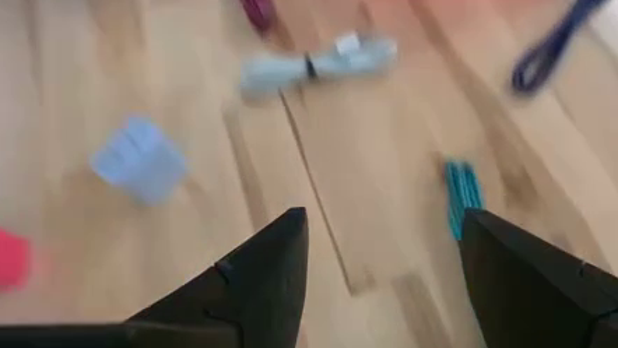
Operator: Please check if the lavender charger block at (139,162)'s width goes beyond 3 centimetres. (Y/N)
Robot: Y
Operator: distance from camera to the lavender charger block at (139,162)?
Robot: approx. 27.1 centimetres
